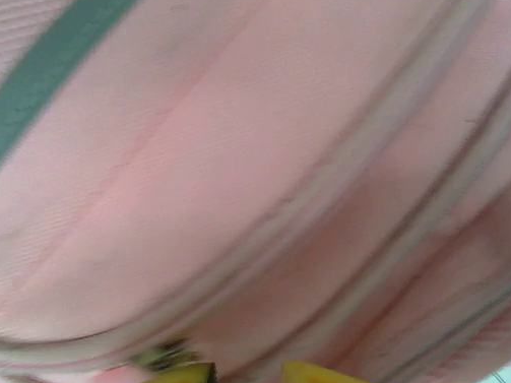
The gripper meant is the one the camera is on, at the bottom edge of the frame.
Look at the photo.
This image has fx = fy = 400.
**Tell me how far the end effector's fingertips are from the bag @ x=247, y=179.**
0.047 m

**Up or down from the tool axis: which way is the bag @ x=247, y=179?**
up

